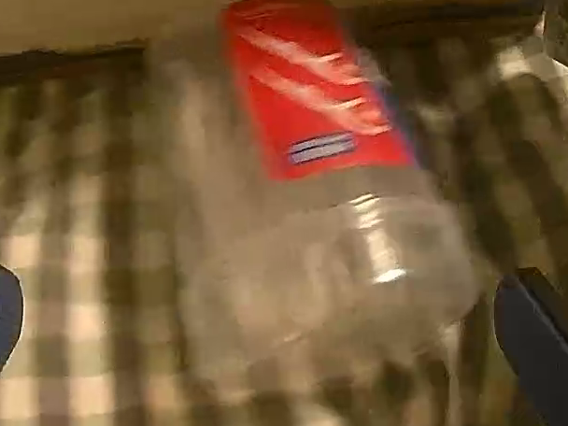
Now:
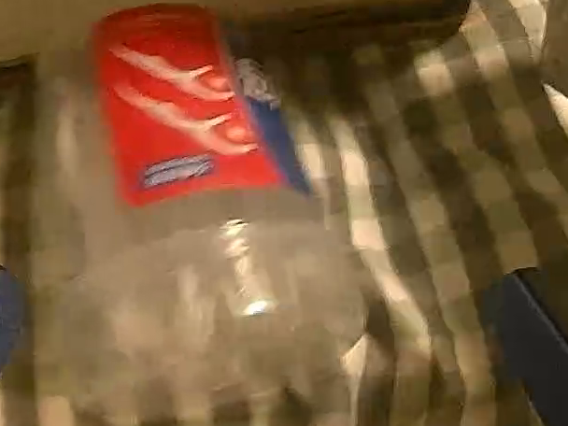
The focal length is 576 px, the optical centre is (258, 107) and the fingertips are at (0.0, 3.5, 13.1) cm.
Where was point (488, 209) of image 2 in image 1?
out of view
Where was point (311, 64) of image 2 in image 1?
[397, 56]
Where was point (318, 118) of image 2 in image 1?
[408, 106]
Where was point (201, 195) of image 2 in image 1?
[346, 171]
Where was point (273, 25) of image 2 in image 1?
[362, 19]
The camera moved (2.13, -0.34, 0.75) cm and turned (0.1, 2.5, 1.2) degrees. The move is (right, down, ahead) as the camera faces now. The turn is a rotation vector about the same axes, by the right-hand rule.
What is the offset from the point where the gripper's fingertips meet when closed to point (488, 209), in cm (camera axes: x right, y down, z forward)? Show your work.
Same point in image 1: out of view, so can't triangulate
Depth ≈ 14.2 cm
Right of the camera ≈ 6.1 cm
Down from the camera ≈ 2.7 cm
Offset = (right, down, depth) − fingertips = (6.1, 2.7, 14.2) − (0.0, 3.5, 13.1) = (6.1, -0.8, 1.1) cm
Between the fingers? no
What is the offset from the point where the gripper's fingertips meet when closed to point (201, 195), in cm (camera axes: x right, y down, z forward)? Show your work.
Same point in image 1: (346, 171)
Lens distortion: small
Corrected for the turn = (346, 171) rotated by (-0.1, -2.5, -1.2) degrees = (322, 170)
Parallax in x = 322 − 201 = 121 px
Pixels from centre = 322 − 258 = 64 px
Depth = (focal length × move right − pixels from centre × move ahead) / parallax = (576 × 2.13 − 64 × 0.75) / 121 = (1226.88 − 48) / 121 = 1178.88 / 121 = 9.7 cm
Right of the camera = (x − centre x) × depth / focal length = (201 − 258) × 9.7 / 576 = -1.0 cm
Down from the camera = (y − centre y) × depth / focal length = (195 − 107) × 9.7 / 576 = 1.5 cm
Offset = (right, down, depth) − fingertips = (-1.0, 1.5, 9.7) − (0.0, 3.5, 13.1) = (-1.0, -2.0, -3.4) cm
Between the fingers? no
